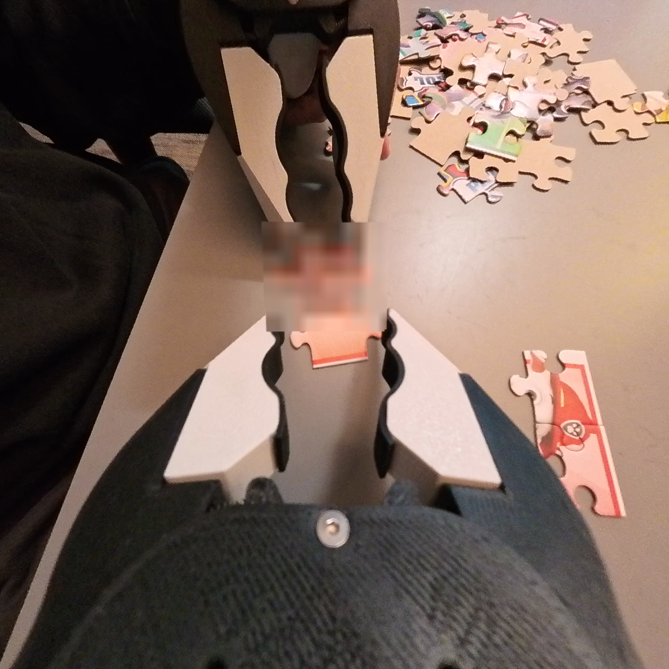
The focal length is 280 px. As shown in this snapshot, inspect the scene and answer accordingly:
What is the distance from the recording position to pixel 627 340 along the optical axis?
0.159 m

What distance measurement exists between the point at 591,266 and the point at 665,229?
59 millimetres

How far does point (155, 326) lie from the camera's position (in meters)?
0.173

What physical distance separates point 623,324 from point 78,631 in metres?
0.242

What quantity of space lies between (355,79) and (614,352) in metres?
0.199

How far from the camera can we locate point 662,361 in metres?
0.154

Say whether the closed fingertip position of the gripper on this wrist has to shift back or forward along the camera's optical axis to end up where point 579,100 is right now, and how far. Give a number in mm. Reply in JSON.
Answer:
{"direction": "forward", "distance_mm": 62}

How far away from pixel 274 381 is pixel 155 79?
31.2 cm

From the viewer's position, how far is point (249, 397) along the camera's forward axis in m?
0.082

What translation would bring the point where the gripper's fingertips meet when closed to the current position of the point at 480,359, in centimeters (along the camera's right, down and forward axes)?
(8.3, 2.9, 0.7)

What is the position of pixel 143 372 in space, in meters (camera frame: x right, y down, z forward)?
(-0.112, 0.022, 0.164)

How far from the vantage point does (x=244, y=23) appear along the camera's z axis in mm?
126

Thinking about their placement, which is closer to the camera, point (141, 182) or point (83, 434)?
point (83, 434)

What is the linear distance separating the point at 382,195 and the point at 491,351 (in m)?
0.127

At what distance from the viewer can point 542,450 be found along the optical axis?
0.467 feet

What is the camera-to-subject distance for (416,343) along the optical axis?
105 mm

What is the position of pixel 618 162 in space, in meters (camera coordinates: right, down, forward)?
(0.201, -0.122, 0.199)

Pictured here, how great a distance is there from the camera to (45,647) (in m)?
0.041

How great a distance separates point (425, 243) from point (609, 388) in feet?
0.426

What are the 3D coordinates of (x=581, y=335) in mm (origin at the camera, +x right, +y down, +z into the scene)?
(142, 0, 161)

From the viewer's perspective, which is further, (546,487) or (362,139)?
(362,139)

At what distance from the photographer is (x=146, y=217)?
23.4 centimetres

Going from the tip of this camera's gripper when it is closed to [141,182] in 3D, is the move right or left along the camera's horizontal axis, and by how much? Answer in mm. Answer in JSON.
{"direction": "left", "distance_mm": 203}

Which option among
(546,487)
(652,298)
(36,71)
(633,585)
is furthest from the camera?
(36,71)

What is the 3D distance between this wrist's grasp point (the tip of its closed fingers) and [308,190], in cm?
10.4

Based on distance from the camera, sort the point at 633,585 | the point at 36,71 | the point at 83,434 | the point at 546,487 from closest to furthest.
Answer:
the point at 546,487
the point at 633,585
the point at 83,434
the point at 36,71

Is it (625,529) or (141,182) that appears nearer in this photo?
(625,529)
